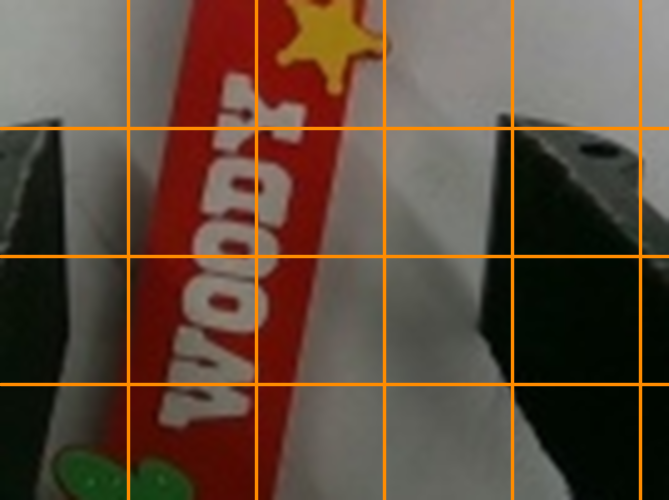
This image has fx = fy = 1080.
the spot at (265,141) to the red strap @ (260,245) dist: 0.010 meters.
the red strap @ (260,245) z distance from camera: 0.100 meters.
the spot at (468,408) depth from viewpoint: 0.110 meters.
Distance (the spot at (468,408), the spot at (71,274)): 0.041 meters.
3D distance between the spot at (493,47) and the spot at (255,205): 0.034 meters.
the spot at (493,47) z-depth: 0.116 meters.
